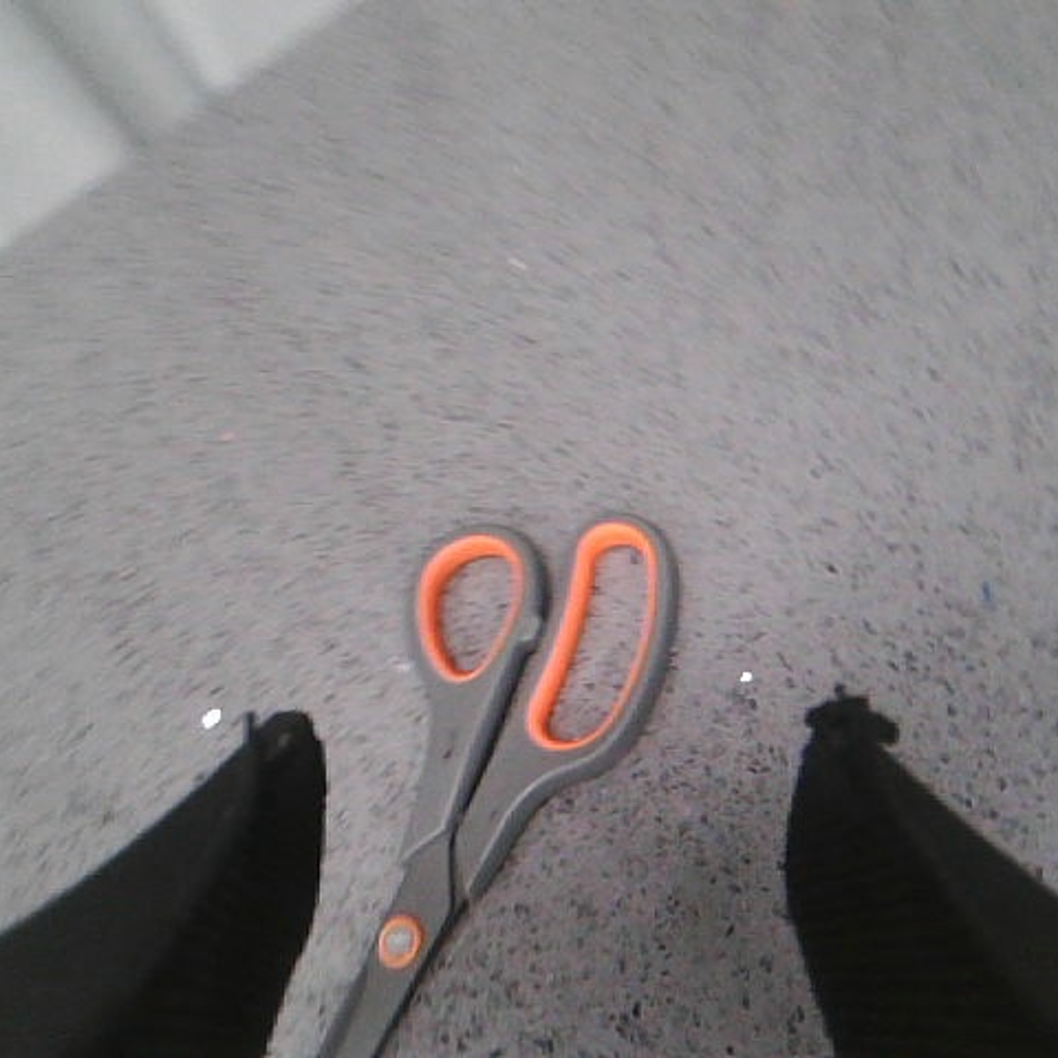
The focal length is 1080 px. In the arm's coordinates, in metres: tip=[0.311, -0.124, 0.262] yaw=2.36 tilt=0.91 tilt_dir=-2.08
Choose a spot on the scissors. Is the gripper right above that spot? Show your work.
Scissors: at (499, 759)
Going straight down, the gripper lands at: (752, 958)
Error right in the picture ~ -0.061 m
Error up in the picture ~ 0.045 m
Picture right, in the arm's axes = (cos(yaw), sin(yaw)) = (cos(2.36), sin(2.36)) = (-0.710, 0.704)
Picture up, in the arm's axes = (-sin(yaw), cos(yaw)) = (-0.704, -0.710)
Move = error right * picture right + error up * picture up = -0.061 * (-0.710, 0.704) + 0.045 * (-0.704, -0.710) = (0.012, -0.075) m
New position = tip + move = (0.311, -0.124) + (0.012, -0.075) = (0.323, -0.199) m
Distance to move = sqrt(0.012**2 + (-0.075)**2) = 0.076 m
Lined up (within 0.02 m)? 0.076 >= 0.02, so no
